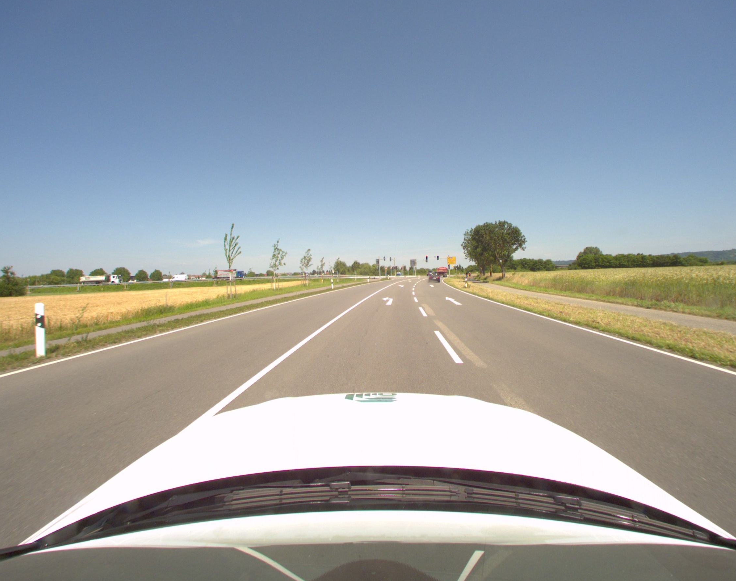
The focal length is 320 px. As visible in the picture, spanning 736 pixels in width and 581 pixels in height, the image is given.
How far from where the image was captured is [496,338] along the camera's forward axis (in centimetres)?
740

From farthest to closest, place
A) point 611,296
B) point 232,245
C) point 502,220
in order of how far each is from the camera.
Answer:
point 502,220, point 232,245, point 611,296

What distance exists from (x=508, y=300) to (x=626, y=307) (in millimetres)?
4847

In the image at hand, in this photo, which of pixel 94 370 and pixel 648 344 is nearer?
pixel 94 370

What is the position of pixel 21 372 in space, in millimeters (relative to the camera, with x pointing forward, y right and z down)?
(5127, -5534, 1289)

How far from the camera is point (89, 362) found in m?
5.68

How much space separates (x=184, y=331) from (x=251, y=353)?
3.60 m

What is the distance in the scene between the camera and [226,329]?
8.99 metres

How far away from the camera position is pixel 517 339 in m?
7.36

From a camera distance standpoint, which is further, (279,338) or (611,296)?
(611,296)

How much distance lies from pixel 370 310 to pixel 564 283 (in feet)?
65.7

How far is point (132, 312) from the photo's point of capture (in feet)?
55.4

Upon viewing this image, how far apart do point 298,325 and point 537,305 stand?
10.2m

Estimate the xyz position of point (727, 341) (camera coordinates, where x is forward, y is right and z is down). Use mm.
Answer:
(6767, 7519, 1049)

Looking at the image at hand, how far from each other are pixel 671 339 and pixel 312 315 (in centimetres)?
987

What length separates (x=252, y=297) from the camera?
27.1 meters

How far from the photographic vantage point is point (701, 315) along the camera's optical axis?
11302 mm

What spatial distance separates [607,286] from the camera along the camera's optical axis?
20.0m

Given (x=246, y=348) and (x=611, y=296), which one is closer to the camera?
(x=246, y=348)

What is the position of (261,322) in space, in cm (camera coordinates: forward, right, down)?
(1014, -340, 100)

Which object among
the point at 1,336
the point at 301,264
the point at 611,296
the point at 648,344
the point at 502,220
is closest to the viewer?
the point at 648,344

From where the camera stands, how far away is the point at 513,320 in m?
10.2

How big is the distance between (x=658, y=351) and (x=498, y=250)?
1779 inches
